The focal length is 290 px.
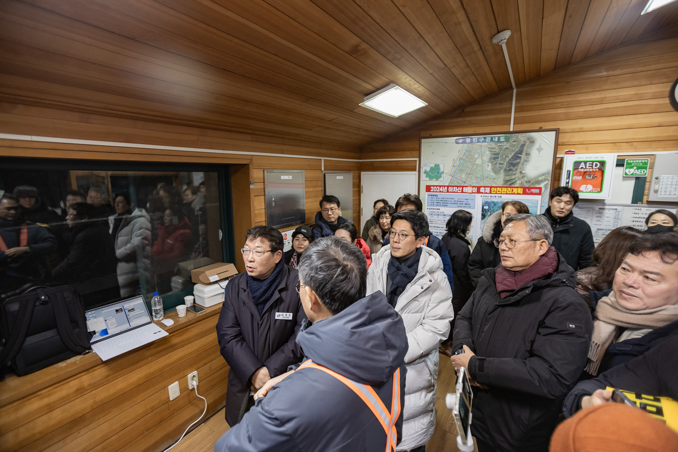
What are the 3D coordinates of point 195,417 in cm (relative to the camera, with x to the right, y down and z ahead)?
(-116, 155, 236)

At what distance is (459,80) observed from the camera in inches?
109

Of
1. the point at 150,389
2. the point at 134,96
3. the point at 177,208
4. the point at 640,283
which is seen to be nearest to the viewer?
the point at 640,283

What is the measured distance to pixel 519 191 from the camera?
3.66 metres

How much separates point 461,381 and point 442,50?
204 centimetres

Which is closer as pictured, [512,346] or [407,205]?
[512,346]

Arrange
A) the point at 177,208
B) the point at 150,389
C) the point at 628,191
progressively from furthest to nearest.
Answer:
the point at 628,191
the point at 177,208
the point at 150,389

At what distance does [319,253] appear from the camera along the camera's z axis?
39.7 inches

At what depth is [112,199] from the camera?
6.81ft

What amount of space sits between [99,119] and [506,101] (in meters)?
4.08

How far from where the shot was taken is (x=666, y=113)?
294 centimetres

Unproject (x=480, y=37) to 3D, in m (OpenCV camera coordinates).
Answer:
(0.97, -1.30, 2.01)

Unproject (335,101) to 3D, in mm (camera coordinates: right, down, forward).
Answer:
(-28, -1032, 2412)

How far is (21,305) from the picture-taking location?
1613 mm

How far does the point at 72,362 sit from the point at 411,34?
2.78 metres

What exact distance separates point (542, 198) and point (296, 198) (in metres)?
2.95

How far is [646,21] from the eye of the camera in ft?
8.61

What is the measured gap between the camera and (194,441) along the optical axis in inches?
87.4

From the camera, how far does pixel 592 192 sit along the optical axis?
3.21 m

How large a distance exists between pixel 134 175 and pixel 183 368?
1.51 meters

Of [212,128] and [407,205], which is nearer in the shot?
[212,128]

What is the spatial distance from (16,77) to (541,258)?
242 cm
